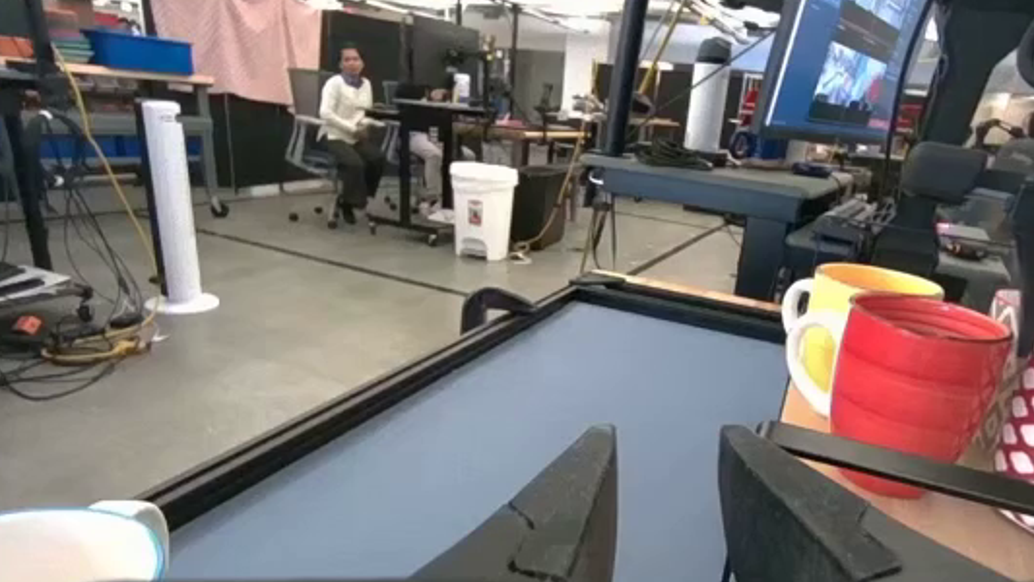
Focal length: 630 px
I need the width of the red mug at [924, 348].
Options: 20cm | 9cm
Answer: 9cm
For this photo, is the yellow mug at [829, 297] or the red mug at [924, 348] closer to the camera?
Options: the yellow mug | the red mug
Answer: the red mug
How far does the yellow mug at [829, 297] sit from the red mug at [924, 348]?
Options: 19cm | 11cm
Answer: 11cm
